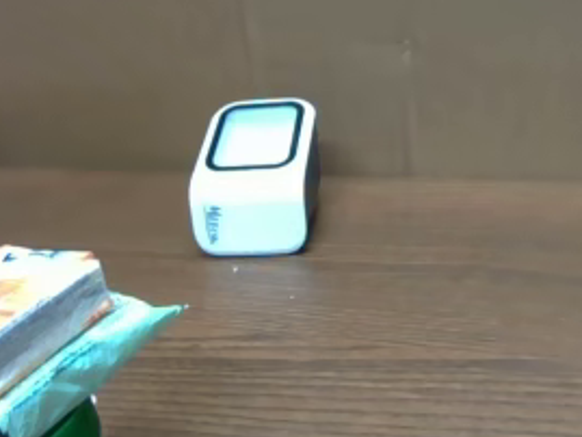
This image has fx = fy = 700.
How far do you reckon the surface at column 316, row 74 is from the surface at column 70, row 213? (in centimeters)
26.6 cm

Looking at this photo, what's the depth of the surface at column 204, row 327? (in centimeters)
46.7 cm

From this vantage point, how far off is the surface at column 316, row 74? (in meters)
0.643 m

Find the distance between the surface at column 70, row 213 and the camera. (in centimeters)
68.0 cm

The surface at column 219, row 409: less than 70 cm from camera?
yes

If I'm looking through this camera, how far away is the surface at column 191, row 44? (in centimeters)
68.1 cm

